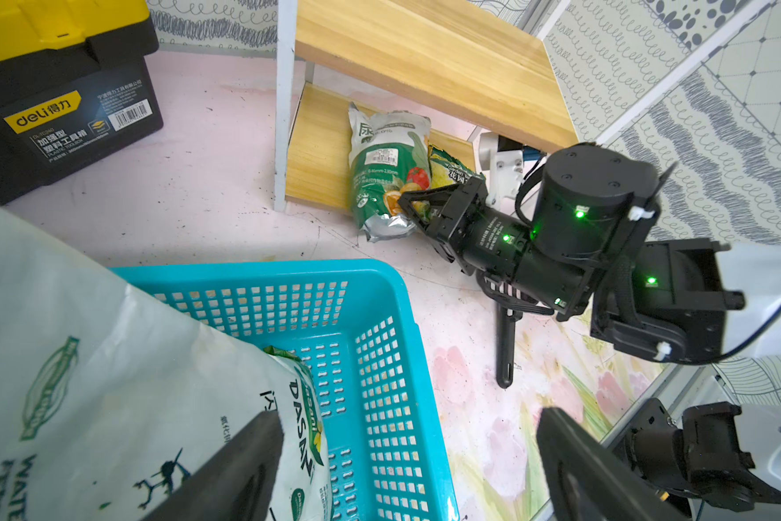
Please check if the fingers are aligned to the green fertilizer bag located at (389, 170) within 0.6 inches.
no
how far r the fingers from the white bag located at (129, 366)
Round it. Say it as you would aloud.
five inches
how do i move the hand so it points straight at the yellow bag located at (449, 167), left/right and up/down
Round it. Say it as you would aloud.
right by two inches; up by zero inches
Estimate how far the turquoise basket located at (267, 269) sits to the left or right of the gripper tips. Round it. Say it as you would aloud.
left by five inches
Along the approach vector, what's the offset from the TCP to the green fertilizer bag located at (389, 170)? Round it. Say it as you would aloud.
twelve inches
40 inches forward along the gripper axis — would that still leave it short of the yellow bag located at (449, 167)?
no
